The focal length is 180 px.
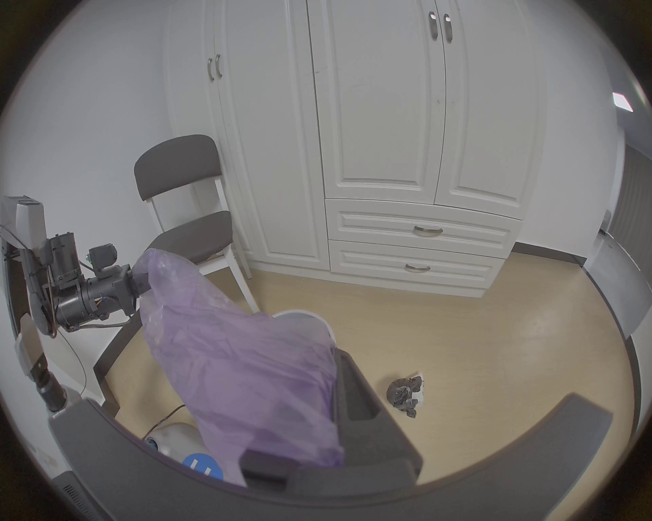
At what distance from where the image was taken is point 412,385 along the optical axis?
360 mm

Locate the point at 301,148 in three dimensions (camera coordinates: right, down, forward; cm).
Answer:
(-8.5, -39.5, 55.2)

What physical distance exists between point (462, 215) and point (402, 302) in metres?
0.454

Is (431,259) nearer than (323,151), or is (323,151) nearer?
(323,151)

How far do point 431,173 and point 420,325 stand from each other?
58.7cm

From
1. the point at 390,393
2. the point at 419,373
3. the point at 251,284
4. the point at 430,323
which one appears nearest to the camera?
the point at 390,393

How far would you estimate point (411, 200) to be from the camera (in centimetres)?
56.1

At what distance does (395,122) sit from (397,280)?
2.100 feet

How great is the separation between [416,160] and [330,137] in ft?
0.942

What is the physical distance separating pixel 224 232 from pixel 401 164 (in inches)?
24.11

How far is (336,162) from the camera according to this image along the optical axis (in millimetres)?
554

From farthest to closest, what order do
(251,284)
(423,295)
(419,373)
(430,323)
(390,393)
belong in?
(251,284) > (423,295) > (430,323) > (419,373) > (390,393)

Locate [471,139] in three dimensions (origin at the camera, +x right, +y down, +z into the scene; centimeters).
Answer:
(44.7, -37.6, 37.6)

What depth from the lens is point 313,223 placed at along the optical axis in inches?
28.74

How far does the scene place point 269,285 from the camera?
3.080 feet

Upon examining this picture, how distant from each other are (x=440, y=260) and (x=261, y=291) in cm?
87.8

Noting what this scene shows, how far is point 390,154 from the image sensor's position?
491 millimetres

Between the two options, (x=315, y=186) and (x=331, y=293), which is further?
(x=331, y=293)

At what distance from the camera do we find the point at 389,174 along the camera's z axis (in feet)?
1.748

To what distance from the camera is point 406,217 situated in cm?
60.1

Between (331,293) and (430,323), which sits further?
(331,293)

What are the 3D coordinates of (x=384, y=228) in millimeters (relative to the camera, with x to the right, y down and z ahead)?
(227, -128, 653)

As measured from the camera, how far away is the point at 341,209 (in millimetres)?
657
